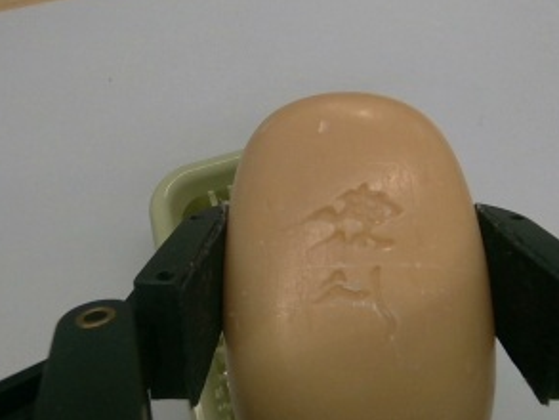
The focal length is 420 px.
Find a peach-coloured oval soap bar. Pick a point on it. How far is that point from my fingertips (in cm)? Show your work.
Where the fingertips would meet: pixel (342, 237), depth ≈ 11.4 cm
Peach-coloured oval soap bar: pixel (359, 317), depth ≈ 7.2 cm
Forward = object depth - fingertip depth = 7.2 - 11.4 = -4.2 cm
Right of the fingertips ≈ 0.0 cm
Down from the fingertips ≈ 1.1 cm
Distance = sqrt(forward^2 + right^2 + down^2) = sqrt((-4.2)^2 + 0.0^2 + 1.1^2) = 4.3 cm
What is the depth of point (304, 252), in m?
0.078
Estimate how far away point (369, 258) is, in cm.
7.6
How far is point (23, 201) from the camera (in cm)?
20.0
